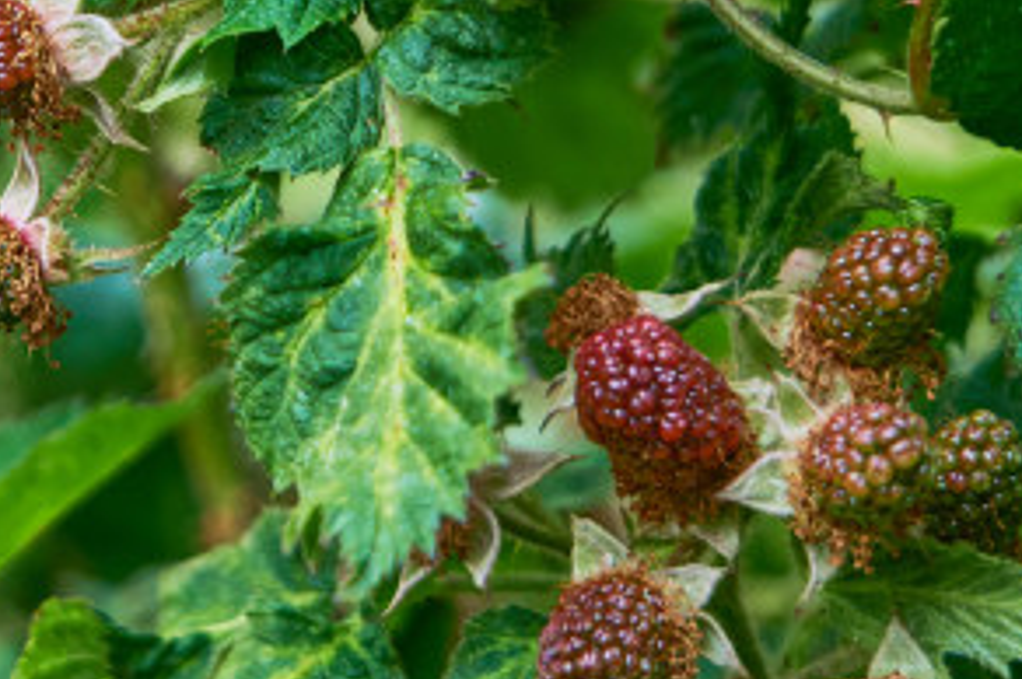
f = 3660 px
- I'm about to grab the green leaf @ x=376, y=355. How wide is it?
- 3.2 centimetres
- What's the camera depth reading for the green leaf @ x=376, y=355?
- 41.1 centimetres
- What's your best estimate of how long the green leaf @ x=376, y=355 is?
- 4.8 centimetres
